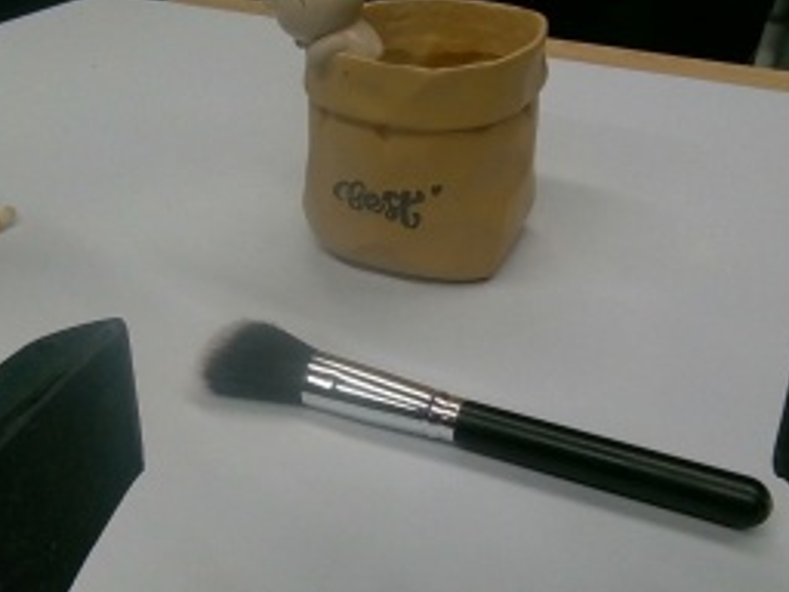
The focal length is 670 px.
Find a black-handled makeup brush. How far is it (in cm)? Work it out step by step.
Position in the image: (485, 427)
Edge pixels: (212, 351), (770, 497)
Size in the image = sqrt((770 - 212)^2 + (497 - 351)^2) = 577 px
Actual size ≈ 14.6 cm
Distance from the camera = focal length * actual size / size in the image = 670 * 14.6 / 577 = 17.0 cm
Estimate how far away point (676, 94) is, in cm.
35.9
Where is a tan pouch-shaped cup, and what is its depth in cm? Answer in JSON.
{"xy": [423, 164], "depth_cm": 20.4}
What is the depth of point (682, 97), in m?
0.36
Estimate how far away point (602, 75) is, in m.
0.39
